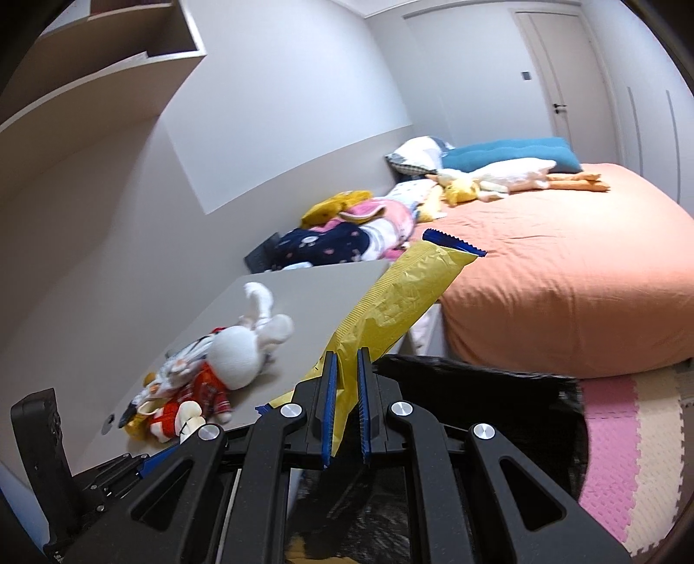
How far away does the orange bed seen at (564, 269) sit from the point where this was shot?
0.651m
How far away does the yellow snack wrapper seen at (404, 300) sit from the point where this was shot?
0.135m
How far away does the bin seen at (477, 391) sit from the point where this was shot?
0.311m
